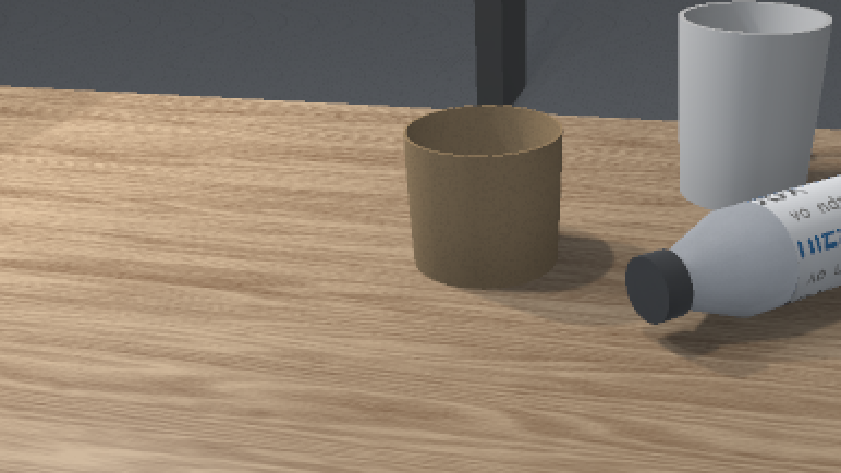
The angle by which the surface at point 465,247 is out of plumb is 2 deg.
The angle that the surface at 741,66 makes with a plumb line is 3 deg.
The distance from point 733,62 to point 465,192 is 166 millimeters.
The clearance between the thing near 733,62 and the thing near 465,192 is 92 millimeters.
